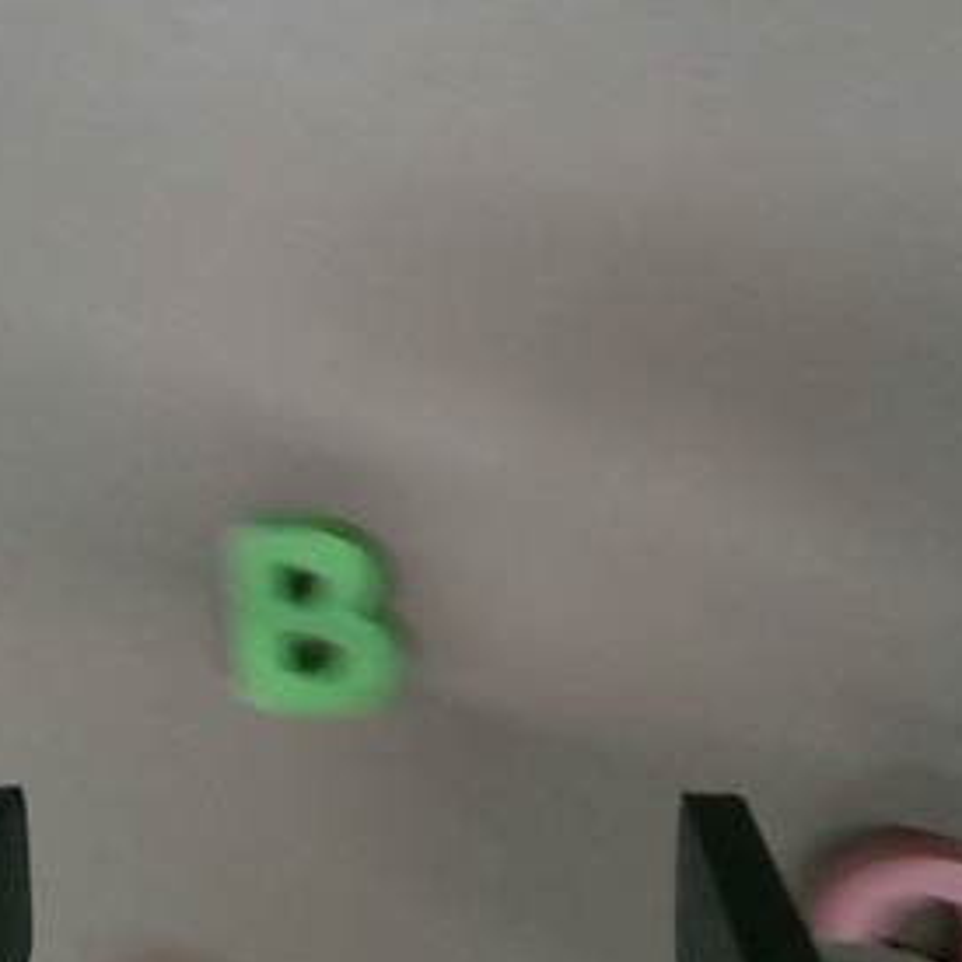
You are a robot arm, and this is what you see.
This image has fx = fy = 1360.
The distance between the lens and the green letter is twenty-two centimetres.
